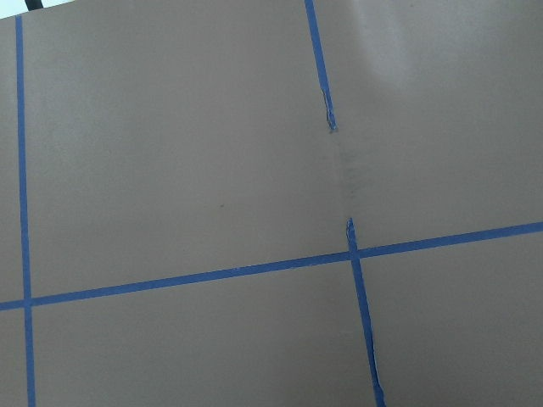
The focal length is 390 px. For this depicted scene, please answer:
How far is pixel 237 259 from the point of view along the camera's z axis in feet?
1.510

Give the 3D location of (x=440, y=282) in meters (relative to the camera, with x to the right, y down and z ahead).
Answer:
(0.182, 0.083, 0.426)

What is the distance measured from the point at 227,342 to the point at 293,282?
0.331ft

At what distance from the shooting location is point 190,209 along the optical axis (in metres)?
0.477

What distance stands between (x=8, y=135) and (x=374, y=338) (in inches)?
20.91

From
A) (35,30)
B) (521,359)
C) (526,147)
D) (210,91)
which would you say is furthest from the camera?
(35,30)

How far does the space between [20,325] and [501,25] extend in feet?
2.229

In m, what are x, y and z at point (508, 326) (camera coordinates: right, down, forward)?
(0.247, 0.125, 0.410)

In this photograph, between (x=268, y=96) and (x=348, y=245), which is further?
(x=268, y=96)

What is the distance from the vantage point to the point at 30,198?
50.9 cm

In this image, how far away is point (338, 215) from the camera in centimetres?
45.1

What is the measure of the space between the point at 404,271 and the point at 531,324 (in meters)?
0.136

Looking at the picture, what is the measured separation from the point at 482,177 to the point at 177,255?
35.8 centimetres

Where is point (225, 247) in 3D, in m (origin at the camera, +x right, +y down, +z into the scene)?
(-0.055, 0.049, 0.464)

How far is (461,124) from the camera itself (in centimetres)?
44.7

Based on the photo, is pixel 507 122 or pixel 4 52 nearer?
pixel 507 122

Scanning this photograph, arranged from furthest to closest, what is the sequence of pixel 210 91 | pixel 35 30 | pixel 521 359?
pixel 35 30 > pixel 210 91 > pixel 521 359

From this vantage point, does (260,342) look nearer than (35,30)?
Yes

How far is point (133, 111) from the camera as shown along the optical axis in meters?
0.507

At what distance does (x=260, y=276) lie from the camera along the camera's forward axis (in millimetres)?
454

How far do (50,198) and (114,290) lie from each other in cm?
14.8

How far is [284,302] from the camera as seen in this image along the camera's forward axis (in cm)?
44.5

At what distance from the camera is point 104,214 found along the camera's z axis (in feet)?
1.612
